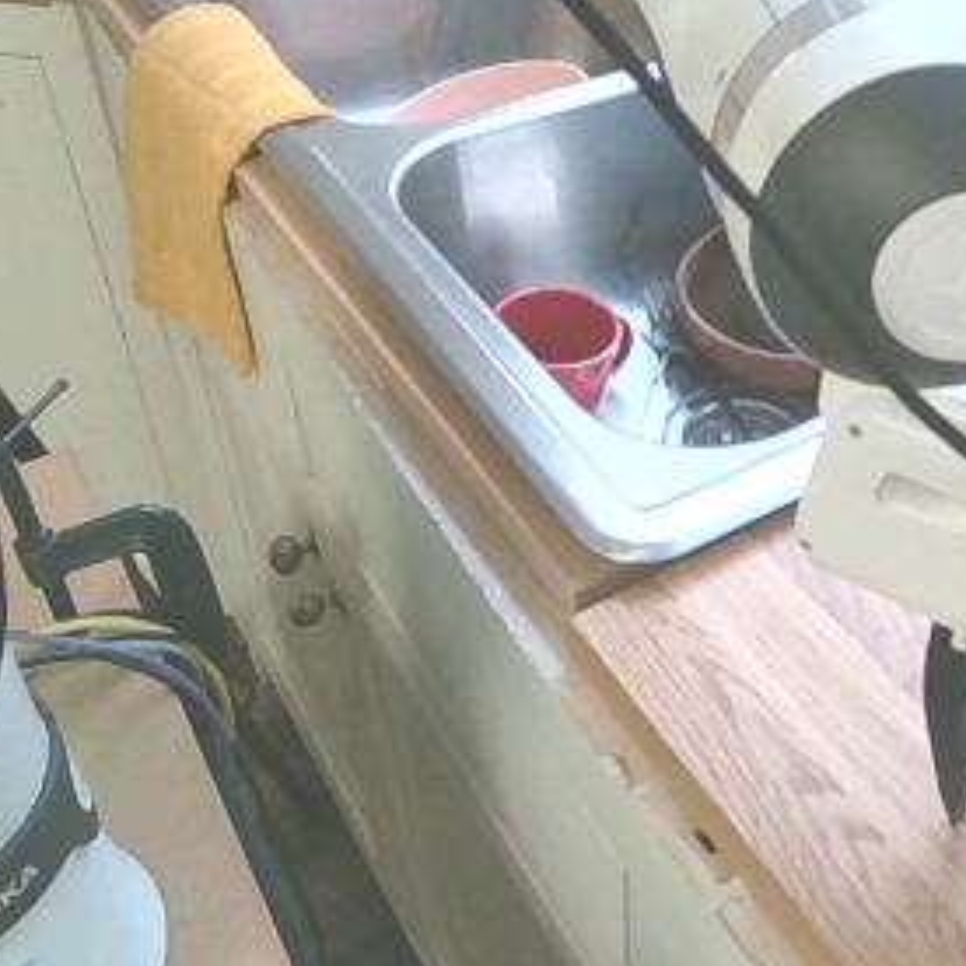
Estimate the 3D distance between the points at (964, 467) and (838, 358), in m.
0.12
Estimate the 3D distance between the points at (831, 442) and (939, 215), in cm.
16.9
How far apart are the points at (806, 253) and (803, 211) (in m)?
0.01
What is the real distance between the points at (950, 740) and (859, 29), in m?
0.28
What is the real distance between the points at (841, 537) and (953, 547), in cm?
4.1
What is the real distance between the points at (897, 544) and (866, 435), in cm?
4.0
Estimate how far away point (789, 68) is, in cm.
32.8
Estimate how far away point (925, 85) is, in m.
0.30
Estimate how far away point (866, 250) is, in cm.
31.0
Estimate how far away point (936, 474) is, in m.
0.44
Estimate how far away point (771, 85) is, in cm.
33.0
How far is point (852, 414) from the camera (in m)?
0.45
